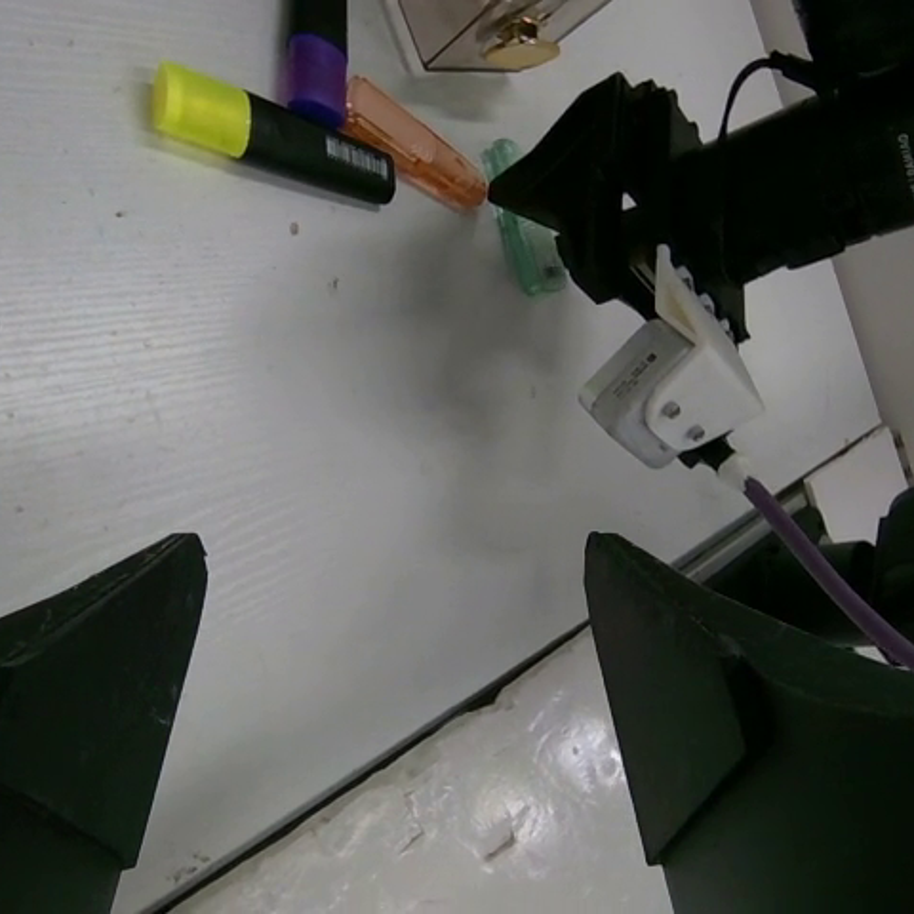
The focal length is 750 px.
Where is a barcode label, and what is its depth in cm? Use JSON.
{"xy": [339, 151], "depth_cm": 30.7}
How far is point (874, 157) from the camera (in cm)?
24.4
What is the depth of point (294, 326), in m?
0.293
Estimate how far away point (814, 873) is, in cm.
6.7
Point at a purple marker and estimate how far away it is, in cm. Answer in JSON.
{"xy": [318, 42], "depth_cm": 30.7}
